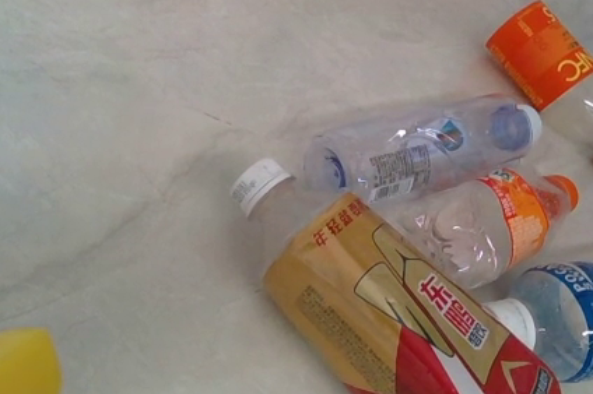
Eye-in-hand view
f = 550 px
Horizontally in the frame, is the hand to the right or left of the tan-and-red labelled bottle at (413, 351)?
Left.
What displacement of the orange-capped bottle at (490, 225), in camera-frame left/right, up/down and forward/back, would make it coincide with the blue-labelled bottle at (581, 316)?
Right 4 centimeters, down 4 centimeters, back 2 centimeters.
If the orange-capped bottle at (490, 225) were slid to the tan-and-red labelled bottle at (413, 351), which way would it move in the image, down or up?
Down.
